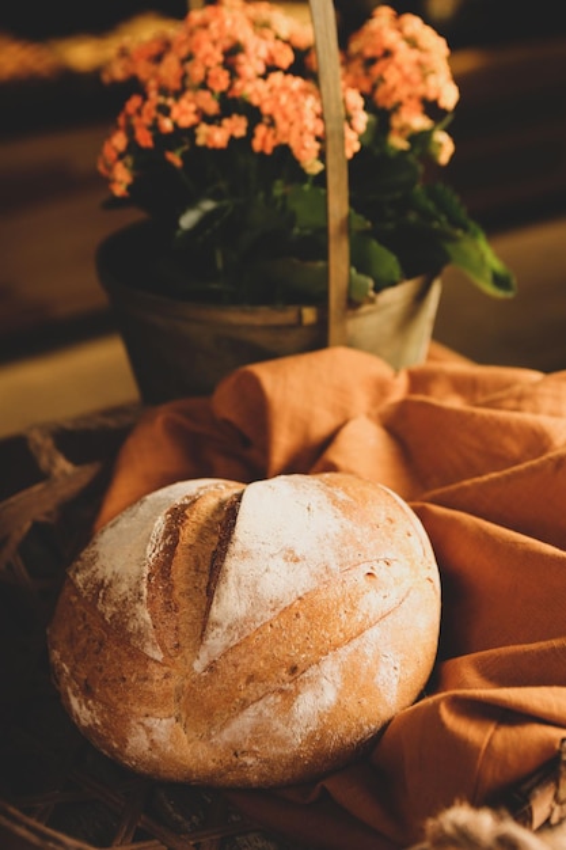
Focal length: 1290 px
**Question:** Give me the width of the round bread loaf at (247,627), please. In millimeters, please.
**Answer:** 208 millimeters.

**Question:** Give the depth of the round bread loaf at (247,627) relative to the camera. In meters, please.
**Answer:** 0.668 meters.

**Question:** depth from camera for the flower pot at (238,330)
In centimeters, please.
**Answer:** 84.8 centimeters.

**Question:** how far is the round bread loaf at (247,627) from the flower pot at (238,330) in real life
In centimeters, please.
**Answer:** 24.6 centimeters.

